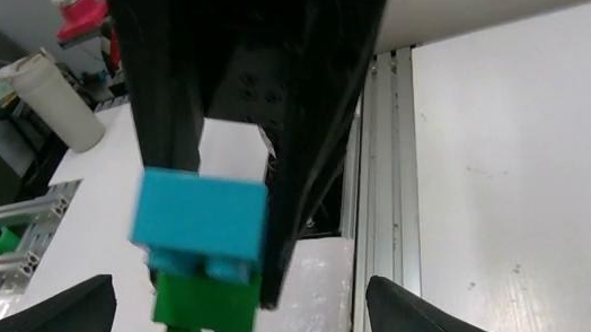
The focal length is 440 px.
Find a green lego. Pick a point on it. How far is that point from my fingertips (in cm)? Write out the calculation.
Where the fingertips would meet: at (239, 285), depth ≈ 14.9 cm
Green lego: at (193, 304), depth ≈ 13.8 cm
Ahead = object depth − fingertip depth = 13.8 − 14.9 = -1.1 cm
Right of the fingertips ≈ -1.4 cm
Down from the fingertips ≈ 0.4 cm
Total distance = √(ahead² + right² + down²) = √((-1.1)² + (-1.4)² + 0.4²) = 1.8 cm
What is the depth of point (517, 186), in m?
0.45
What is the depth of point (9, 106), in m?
2.21
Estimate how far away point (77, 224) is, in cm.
72.6
